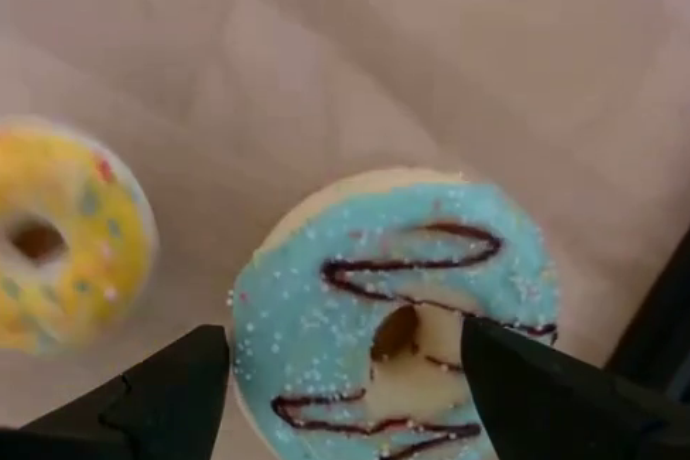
Prompt: Which way should the gripper drift, left or right, to bump into the small yellow donut at column 26, row 241?
Response: left

Prompt: If a robot that mixes up left and right were told to grab the one on the right in this view, which of the small yellow donut at column 26, row 241 or the teal-frosted donut at column 412, row 239 would it grab?
Response: the small yellow donut

